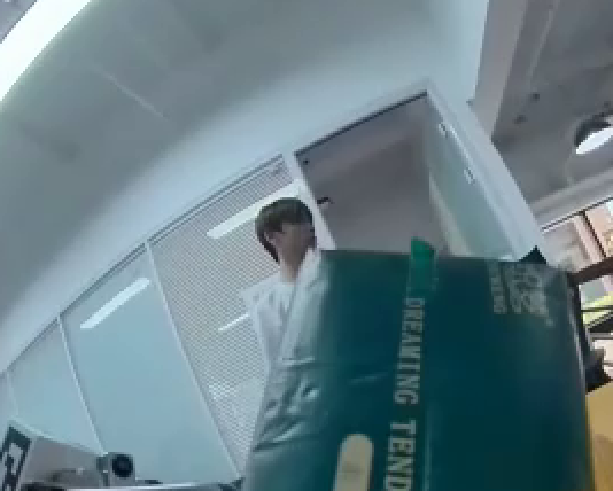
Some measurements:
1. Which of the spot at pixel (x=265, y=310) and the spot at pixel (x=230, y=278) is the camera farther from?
That's the spot at pixel (x=230, y=278).
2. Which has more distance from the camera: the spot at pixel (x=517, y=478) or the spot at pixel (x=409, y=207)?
Looks like the spot at pixel (x=409, y=207).
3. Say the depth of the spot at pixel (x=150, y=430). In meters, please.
It's roughly 1.93m from the lens.
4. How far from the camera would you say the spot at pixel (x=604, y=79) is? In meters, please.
It's about 3.02m away.
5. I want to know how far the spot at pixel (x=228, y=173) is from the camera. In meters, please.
It's roughly 2.03m from the lens.
